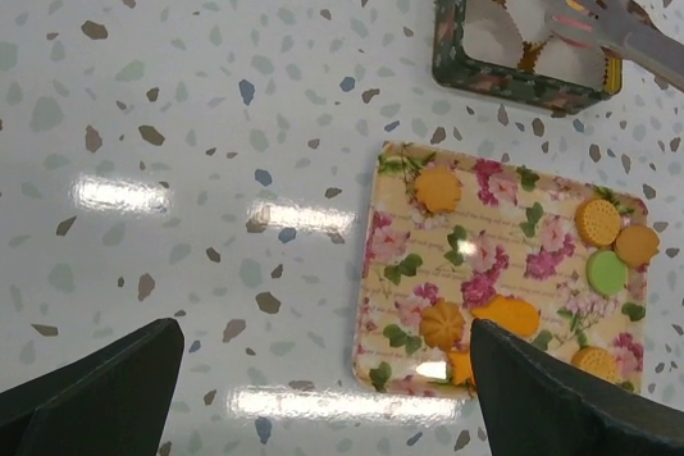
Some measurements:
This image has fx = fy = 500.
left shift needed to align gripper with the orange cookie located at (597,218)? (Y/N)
N.

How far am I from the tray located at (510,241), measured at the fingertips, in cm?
35.5 cm.

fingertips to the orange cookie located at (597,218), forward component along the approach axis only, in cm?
It's 26.0 cm.

